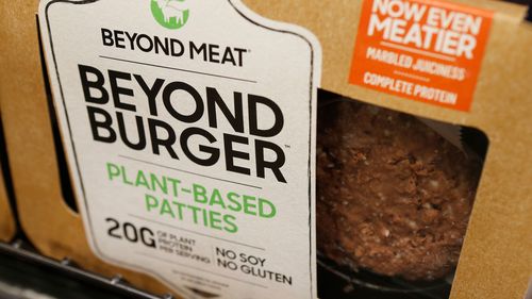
Looking at this photo, is pixel (149, 81) or pixel (466, 46) farther from where the picture was taken? pixel (149, 81)
Tell me if the brown burger patty at (389, 193) is nearer to the camera than 100 cm. yes
I'm wondering how far pixel (526, 155) is from the brown burger patty at (389, 193). I need it in centimeters. Round it. roughly 7 cm
How far is pixel (347, 5) from where the picture was taken (centimeters)? Round it. roughly 36 cm
If you stretched a string from pixel (466, 46) straight to pixel (149, 81), how long would it be (centimeters)? Round it. roughly 14 cm
